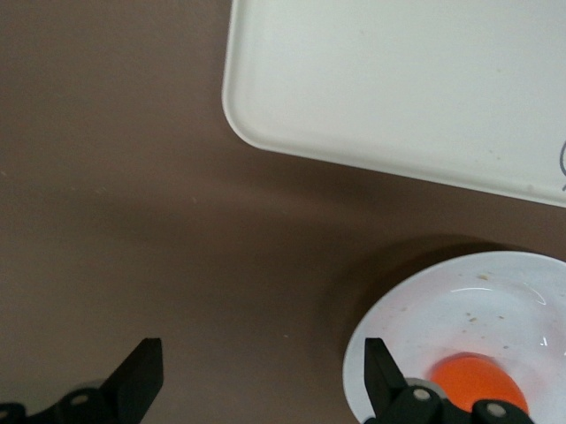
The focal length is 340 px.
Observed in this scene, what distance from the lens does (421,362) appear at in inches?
12.41

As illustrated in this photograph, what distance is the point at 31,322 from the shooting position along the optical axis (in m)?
0.324

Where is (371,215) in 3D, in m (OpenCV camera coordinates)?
(0.069, 0.000, 0.276)

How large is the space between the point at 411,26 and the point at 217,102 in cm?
14.3

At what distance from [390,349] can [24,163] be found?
345 mm

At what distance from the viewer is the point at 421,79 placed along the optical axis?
239 millimetres

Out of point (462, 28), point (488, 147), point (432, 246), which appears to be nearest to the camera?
point (462, 28)

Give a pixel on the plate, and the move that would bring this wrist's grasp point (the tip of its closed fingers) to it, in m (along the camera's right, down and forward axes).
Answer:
(460, 296), offset (0.157, 0.006, 0.123)

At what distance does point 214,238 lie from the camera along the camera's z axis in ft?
0.945

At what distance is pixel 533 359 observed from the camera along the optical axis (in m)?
0.309

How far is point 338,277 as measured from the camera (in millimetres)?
296

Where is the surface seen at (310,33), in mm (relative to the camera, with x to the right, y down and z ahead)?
(17, -124, 231)

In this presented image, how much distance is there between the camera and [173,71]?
24.5 centimetres

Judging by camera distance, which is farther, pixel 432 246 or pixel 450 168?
pixel 432 246

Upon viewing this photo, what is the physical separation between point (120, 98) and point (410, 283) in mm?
261

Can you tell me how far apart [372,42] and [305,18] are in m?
0.048

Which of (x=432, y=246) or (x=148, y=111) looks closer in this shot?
(x=148, y=111)

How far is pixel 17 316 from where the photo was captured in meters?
0.323
